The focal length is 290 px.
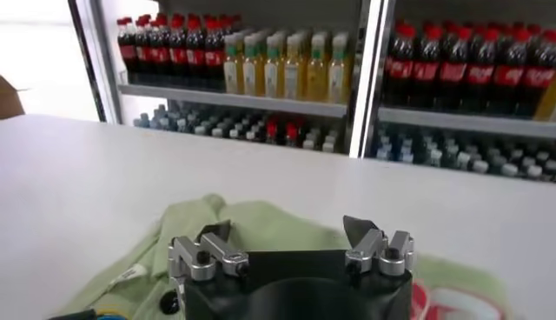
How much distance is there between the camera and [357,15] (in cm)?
112.0

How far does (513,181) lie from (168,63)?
1.062 metres

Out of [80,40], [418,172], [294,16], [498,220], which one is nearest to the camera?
[498,220]

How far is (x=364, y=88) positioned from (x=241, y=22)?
648 mm

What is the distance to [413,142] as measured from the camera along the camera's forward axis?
3.458 ft

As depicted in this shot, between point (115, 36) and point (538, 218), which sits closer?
point (538, 218)

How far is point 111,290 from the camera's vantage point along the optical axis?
0.221m

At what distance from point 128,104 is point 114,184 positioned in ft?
6.126

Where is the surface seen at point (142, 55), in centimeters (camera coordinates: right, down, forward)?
(-51.2, -40.0, 105.9)

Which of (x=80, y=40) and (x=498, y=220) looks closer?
(x=498, y=220)

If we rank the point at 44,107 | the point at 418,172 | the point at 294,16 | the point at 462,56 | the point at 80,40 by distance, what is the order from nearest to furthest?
the point at 418,172, the point at 462,56, the point at 80,40, the point at 294,16, the point at 44,107

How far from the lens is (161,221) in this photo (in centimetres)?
29.6

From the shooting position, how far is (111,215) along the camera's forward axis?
11.99 inches

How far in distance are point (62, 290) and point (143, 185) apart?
0.491 feet

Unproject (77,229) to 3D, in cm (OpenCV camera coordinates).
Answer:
(-20.3, 6.5, 28.5)

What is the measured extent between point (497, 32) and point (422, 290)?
86.2 centimetres

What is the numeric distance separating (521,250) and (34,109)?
292.9cm

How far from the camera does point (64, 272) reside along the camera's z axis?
0.240 meters

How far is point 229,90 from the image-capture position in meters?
1.024

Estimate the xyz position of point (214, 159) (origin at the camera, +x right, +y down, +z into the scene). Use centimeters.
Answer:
(-9.7, -0.6, 41.8)

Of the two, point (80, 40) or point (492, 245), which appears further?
point (80, 40)

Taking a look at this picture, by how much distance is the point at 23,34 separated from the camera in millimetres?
1944

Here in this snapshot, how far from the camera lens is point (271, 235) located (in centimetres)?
28.0
